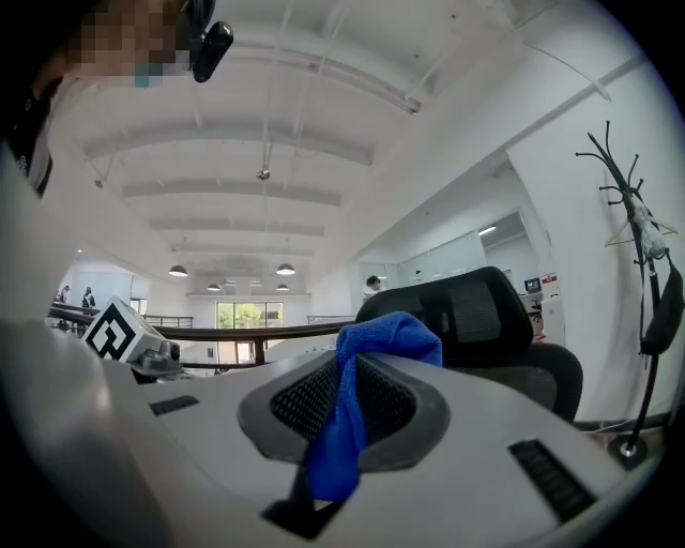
Input: Depth reading at the spot at [280, 254]?
Options: 549 cm | 268 cm
Output: 549 cm
Input: Depth reading at the spot at [462, 334]?
Options: 25 cm | 12 cm
Output: 25 cm
Input: Depth reading at the spot at [485, 375]?
Options: 29 cm | 20 cm
Output: 20 cm
Input: Depth reading at the spot at [471, 142]?
Options: 218 cm | 102 cm
Output: 102 cm
